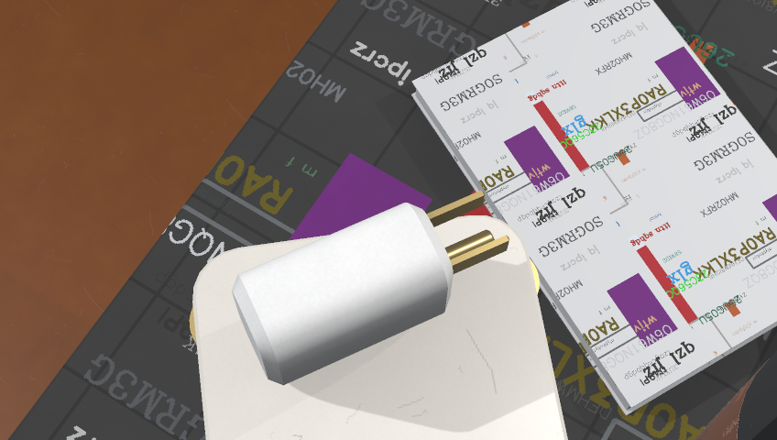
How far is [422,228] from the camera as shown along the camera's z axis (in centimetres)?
29.0

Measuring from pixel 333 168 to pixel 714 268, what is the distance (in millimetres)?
198

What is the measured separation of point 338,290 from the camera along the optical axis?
0.931 ft

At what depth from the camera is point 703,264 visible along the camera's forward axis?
0.623 m

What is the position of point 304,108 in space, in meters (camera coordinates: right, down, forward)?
(-0.044, -0.059, 0.674)

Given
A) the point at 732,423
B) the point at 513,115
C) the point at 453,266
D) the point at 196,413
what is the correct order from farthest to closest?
the point at 513,115 > the point at 196,413 > the point at 732,423 > the point at 453,266

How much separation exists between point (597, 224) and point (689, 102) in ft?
0.281

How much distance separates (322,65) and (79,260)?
2.954 ft

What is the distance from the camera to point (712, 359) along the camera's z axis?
604 millimetres

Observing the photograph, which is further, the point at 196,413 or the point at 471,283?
the point at 196,413

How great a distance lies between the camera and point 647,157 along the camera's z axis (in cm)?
64.6

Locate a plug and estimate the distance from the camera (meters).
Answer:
(355, 287), 0.284 meters

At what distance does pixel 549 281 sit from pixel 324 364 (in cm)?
33.2

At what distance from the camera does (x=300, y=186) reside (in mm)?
656

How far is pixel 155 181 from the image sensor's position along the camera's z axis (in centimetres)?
155.2

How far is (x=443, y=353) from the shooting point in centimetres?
31.0

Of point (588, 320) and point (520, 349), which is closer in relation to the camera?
point (520, 349)

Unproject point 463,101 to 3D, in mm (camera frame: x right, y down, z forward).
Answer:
(39, -61, 658)
